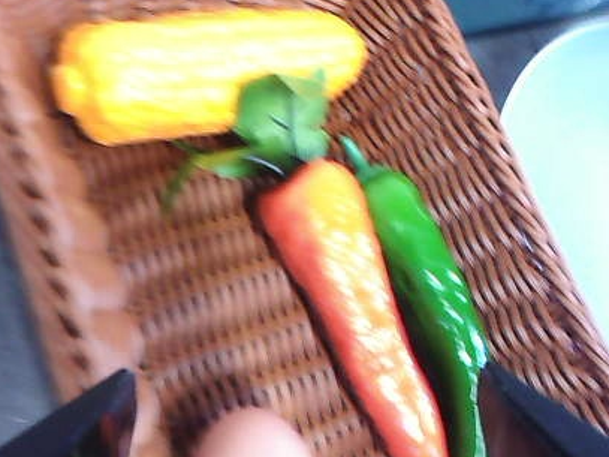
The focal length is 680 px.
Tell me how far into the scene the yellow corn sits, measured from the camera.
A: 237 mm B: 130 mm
A
